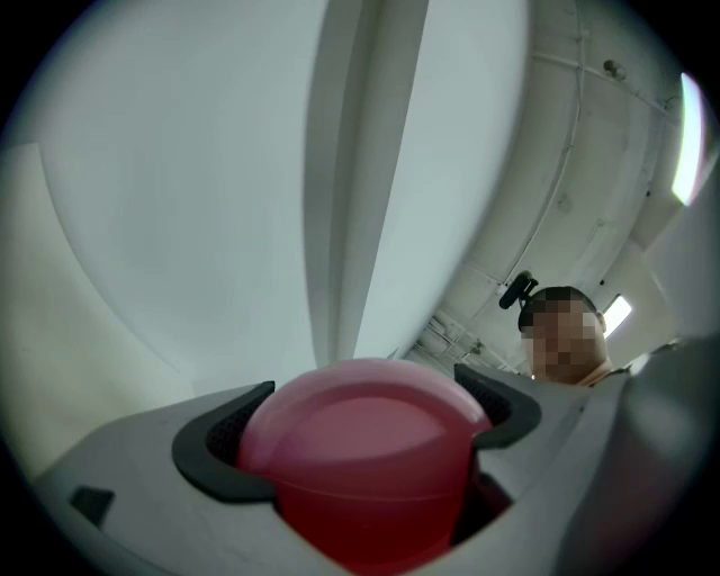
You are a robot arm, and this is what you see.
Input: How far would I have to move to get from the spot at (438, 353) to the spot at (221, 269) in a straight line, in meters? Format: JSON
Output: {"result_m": 2.992}
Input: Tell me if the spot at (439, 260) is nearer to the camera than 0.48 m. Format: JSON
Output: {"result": false}
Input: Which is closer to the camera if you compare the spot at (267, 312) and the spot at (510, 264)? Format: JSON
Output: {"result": "spot at (267, 312)"}
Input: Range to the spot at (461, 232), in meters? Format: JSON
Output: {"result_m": 1.032}
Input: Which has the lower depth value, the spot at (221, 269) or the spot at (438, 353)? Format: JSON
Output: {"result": "spot at (221, 269)"}
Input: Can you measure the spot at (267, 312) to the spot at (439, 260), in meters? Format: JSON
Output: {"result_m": 0.972}
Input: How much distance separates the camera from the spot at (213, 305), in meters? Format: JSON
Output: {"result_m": 0.388}
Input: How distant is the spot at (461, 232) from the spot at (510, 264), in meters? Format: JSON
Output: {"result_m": 0.959}
